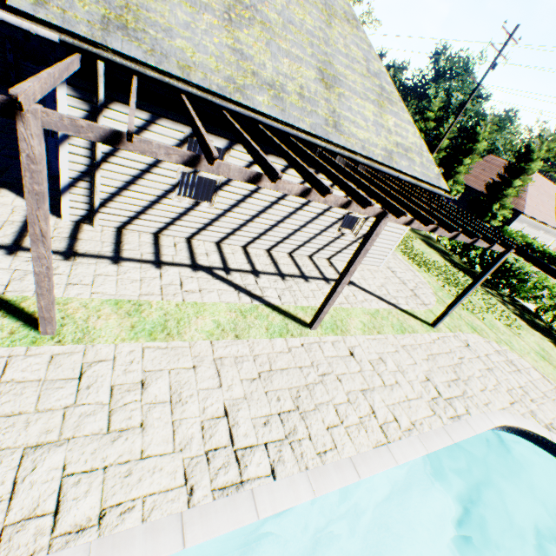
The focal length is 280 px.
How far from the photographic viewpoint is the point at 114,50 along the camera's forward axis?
4.49 metres

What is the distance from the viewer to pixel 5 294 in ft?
14.0

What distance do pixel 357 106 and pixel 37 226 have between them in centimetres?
774

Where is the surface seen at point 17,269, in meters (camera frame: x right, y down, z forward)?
(-4.37, -0.14, 4.67)

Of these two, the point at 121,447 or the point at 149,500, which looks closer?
the point at 149,500

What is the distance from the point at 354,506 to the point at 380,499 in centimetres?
87

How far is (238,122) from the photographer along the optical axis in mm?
6012

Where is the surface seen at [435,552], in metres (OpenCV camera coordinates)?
(3.64, 6.33, 6.42)

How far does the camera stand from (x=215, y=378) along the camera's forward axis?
177 inches

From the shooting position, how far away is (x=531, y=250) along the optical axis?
1067 inches

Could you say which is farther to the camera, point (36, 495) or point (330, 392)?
point (330, 392)

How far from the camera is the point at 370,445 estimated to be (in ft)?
15.2

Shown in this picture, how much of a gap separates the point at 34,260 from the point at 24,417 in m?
1.81

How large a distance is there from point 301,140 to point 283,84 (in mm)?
1286

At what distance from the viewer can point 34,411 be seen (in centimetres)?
327

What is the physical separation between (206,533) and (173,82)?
6.50 m

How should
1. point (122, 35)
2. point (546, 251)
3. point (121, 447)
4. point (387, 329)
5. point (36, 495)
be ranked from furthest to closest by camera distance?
point (546, 251) → point (387, 329) → point (122, 35) → point (121, 447) → point (36, 495)

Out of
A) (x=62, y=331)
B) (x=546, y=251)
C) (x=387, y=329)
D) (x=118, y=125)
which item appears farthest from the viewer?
(x=546, y=251)

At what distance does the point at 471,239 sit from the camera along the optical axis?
5.86m

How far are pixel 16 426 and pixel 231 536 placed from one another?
9.89 ft

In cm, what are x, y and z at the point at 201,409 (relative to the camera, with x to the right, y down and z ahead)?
(-111, 190, 402)

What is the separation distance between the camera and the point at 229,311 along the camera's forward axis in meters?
5.85

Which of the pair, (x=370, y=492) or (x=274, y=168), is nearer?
(x=274, y=168)
